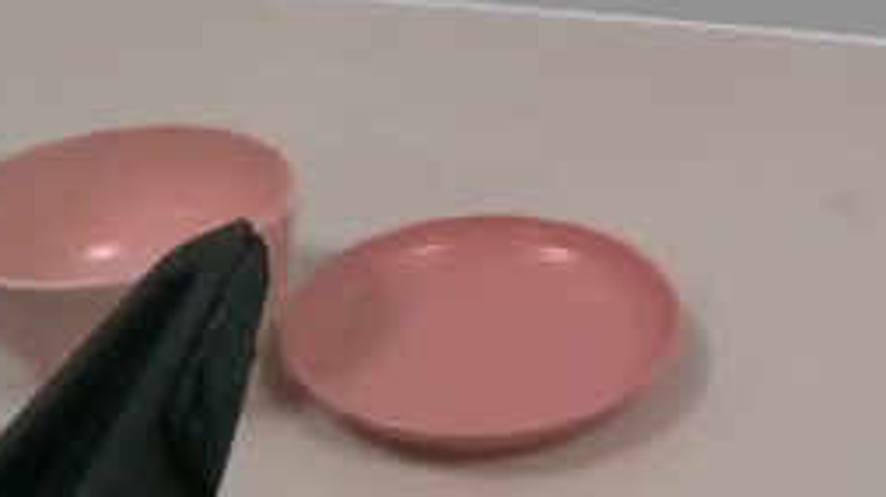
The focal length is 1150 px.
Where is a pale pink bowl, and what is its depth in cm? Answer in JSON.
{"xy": [57, 222], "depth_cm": 51.2}
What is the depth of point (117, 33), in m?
0.837
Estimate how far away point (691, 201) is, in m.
0.604
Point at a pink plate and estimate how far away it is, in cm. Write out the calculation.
Position in the image: (478, 334)
Edges: (281, 334), (677, 334)
Span in pixels = 677 - 281 = 396 px
Real span ≈ 16.4 cm
Distance from the camera = focal length * real span / span in pixels = 1150 * 16.4 / 396 = 47.6 cm
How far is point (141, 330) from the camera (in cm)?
10.1
